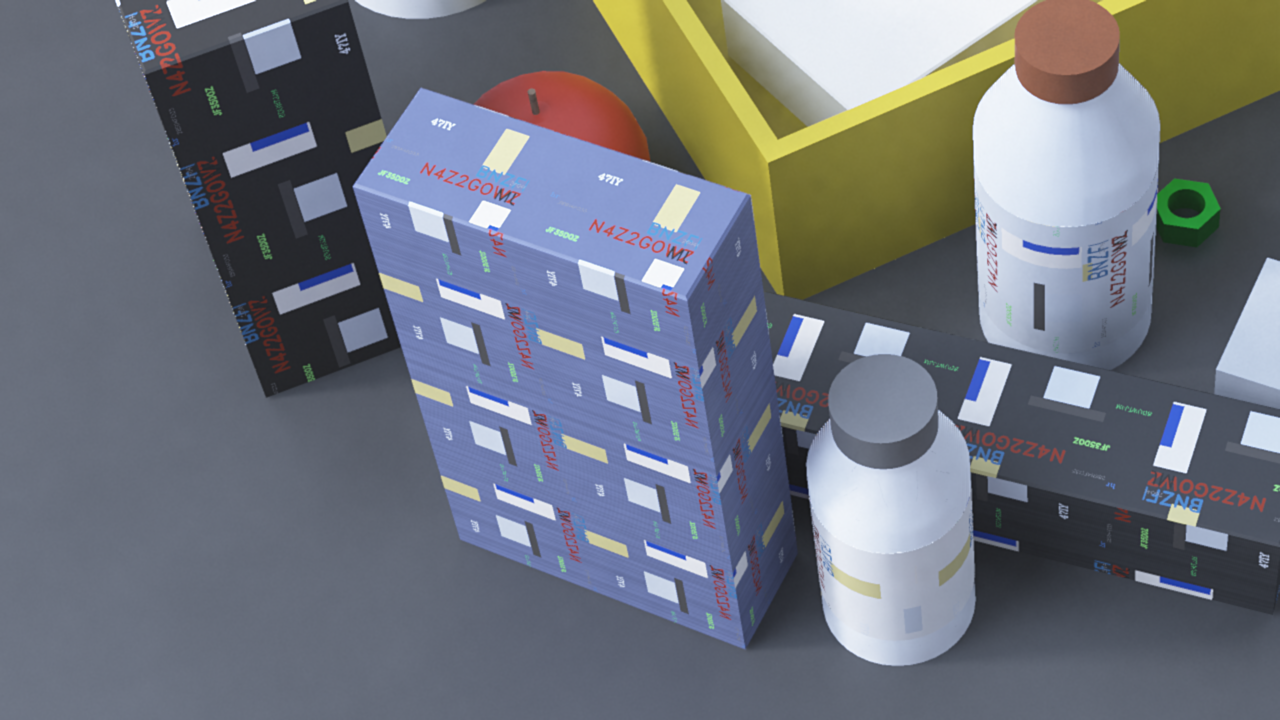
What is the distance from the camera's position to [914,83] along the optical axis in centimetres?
92.1

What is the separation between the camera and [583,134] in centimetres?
94.5

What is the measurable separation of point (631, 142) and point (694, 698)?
18.6 centimetres

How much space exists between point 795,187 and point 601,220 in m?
0.166

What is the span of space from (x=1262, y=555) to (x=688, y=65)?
0.246 m

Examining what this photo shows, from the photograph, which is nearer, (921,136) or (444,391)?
(444,391)

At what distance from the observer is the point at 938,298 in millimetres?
965

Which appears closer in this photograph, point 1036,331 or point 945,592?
point 945,592

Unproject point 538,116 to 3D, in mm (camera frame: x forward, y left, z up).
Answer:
(948, 33, 78)

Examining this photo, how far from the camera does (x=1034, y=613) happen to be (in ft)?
2.928

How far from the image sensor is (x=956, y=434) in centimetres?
83.7

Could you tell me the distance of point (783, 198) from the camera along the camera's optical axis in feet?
3.039

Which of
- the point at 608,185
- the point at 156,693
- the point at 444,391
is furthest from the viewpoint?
the point at 156,693

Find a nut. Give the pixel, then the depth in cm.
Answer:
(1189, 199), 97.1 cm

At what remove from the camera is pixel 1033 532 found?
2.930 ft

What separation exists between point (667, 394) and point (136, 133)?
12.81 inches

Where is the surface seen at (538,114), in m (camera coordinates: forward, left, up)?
(0.948, 0.033, 0.079)

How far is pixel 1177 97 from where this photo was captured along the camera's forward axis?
977mm
